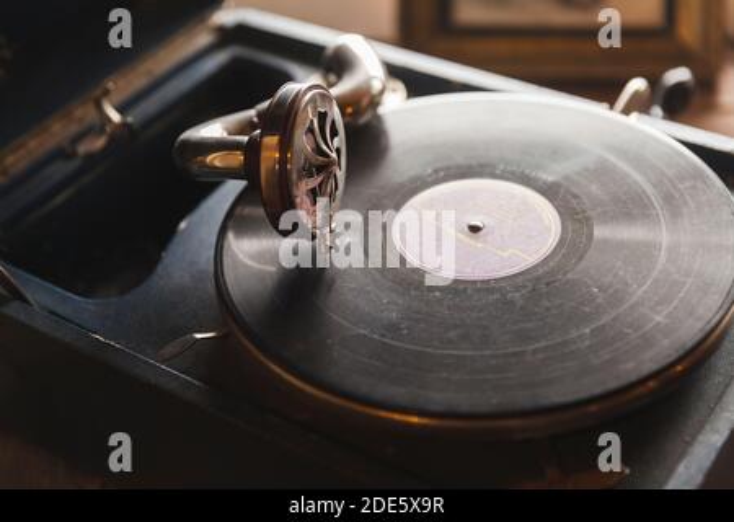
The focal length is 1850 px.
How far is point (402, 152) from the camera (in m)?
0.95
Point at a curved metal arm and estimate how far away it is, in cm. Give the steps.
Position in the image: (238, 128)
Endpoints: (180, 165), (380, 62)
Apparent size = sqrt((380 - 180)^2 + (165 - 62)^2) = 225 px
Actual size: about 11.1 cm
Distance = focal length * actual size / apparent size = 1850 * 11.1 / 225 = 91.3 cm
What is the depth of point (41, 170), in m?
1.00
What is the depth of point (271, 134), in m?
0.83
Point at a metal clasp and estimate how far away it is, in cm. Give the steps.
Position in the image: (106, 126)
Endpoints: (82, 157), (113, 84)
Apparent size = sqrt((113 - 82)^2 + (157 - 84)^2) = 79 px
Actual size: about 4.4 cm
Distance = focal length * actual size / apparent size = 1850 * 4.4 / 79 = 103.0 cm
